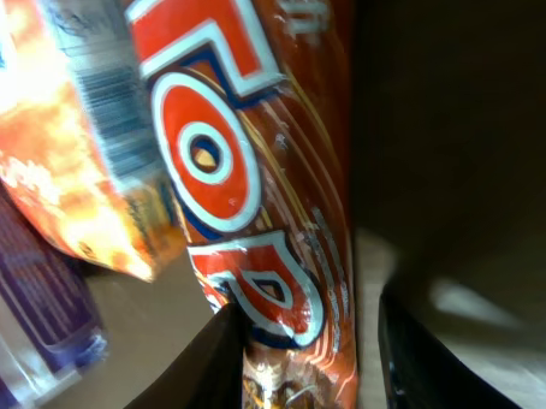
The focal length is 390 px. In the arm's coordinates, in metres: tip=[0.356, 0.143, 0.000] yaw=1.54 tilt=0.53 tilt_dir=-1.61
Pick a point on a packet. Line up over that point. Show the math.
Packet: at (12, 338)
Going straight down, the gripper lands at: (301, 334)
Error right in the picture: about -0.077 m
Error up in the picture: about -0.013 m
Picture right, in the arm's axes = (cos(yaw), sin(yaw)) = (cos(1.54), sin(1.54)) = (0.031, 1.000)
Picture up, in the arm's axes = (-sin(yaw), cos(yaw)) = (-1.000, 0.031)
Move = error right * picture right + error up * picture up = -0.077 * (0.031, 1.000) + (-0.013) * (-1.000, 0.031) = (0.011, -0.077) m
Goal = tip + move = (0.356, 0.143) + (0.011, -0.077) = (0.367, 0.066) m
Distance to move = sqrt(0.011^2 + (-0.077)^2) = 0.078 m
Lined up already (within 0.02 m)? 0.078 >= 0.02, so no
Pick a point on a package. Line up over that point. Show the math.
Package: at (242, 36)
Going straight down, the gripper lands at: (301, 334)
Error right in the picture: about -0.009 m
Error up in the picture: about 0.067 m
Picture right, in the arm's axes = (cos(yaw), sin(yaw)) = (cos(1.54), sin(1.54)) = (0.031, 1.000)
Picture up, in the arm's axes = (-sin(yaw), cos(yaw)) = (-1.000, 0.031)
Move = error right * picture right + error up * picture up = -0.009 * (0.031, 1.000) + 0.067 * (-1.000, 0.031) = (-0.067, -0.007) m
Goal = tip + move = (0.356, 0.143) + (-0.067, -0.007) = (0.289, 0.136) m
Distance to move = sqrt((-0.067)^2 + (-0.007)^2) = 0.067 m
Lined up already (within 0.02 m)? 0.067 >= 0.02, so no
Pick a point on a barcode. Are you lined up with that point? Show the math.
Barcode: at (108, 88)
Going straight down, the gripper lands at: (301, 334)
Error right in the picture: about -0.049 m
Error up in the picture: about 0.055 m
Picture right, in the arm's axes = (cos(yaw), sin(yaw)) = (cos(1.54), sin(1.54)) = (0.031, 1.000)
Picture up, in the arm's axes = (-sin(yaw), cos(yaw)) = (-1.000, 0.031)
Move = error right * picture right + error up * picture up = -0.049 * (0.031, 1.000) + 0.055 * (-1.000, 0.031) = (-0.057, -0.047) m
Goal = tip + move = (0.356, 0.143) + (-0.057, -0.047) = (0.299, 0.096) m
Distance to move = sqrt((-0.057)^2 + (-0.047)^2) = 0.074 m
Lined up (within 0.02 m)? 0.074 >= 0.02, so no
